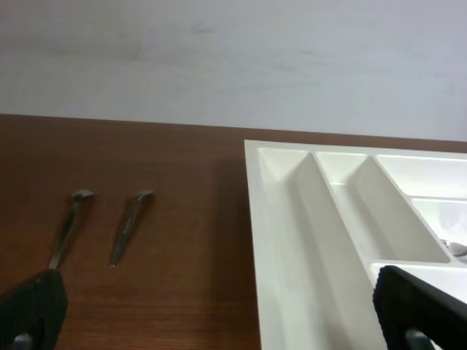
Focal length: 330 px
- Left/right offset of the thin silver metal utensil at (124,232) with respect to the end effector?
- Left 10.8 centimetres
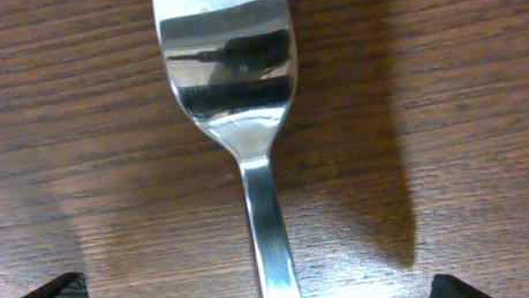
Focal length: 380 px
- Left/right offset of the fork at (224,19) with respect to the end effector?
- Left 0.6 centimetres
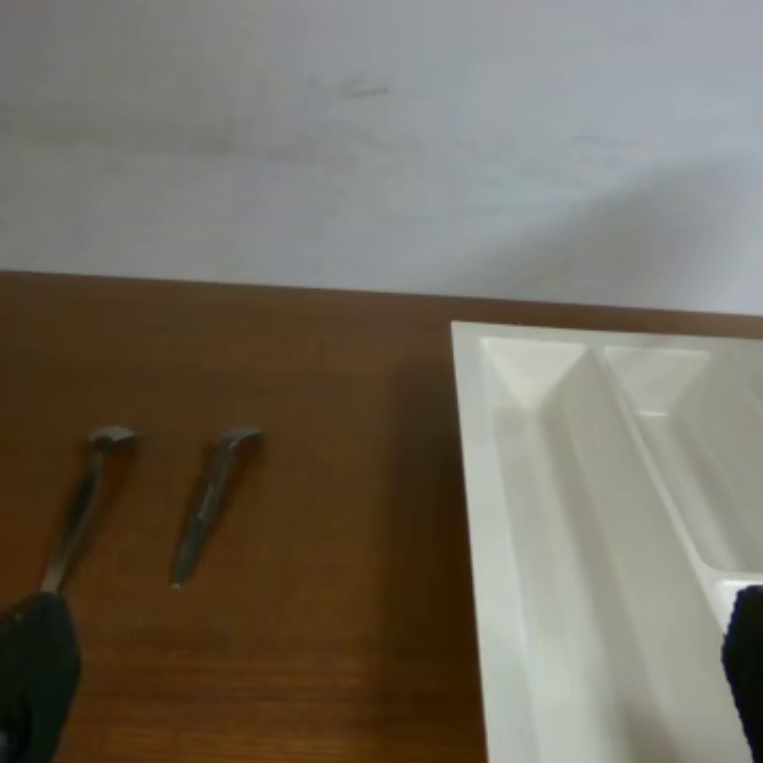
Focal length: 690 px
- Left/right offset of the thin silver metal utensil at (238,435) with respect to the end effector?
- Left 10.3 centimetres
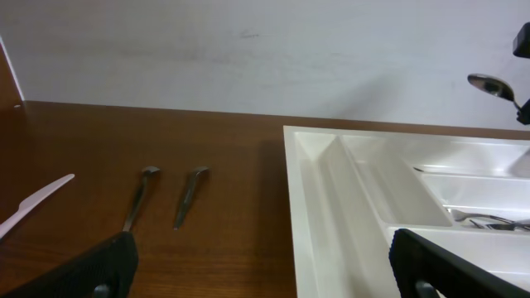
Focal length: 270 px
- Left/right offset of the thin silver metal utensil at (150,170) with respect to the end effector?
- Left 17.7 centimetres
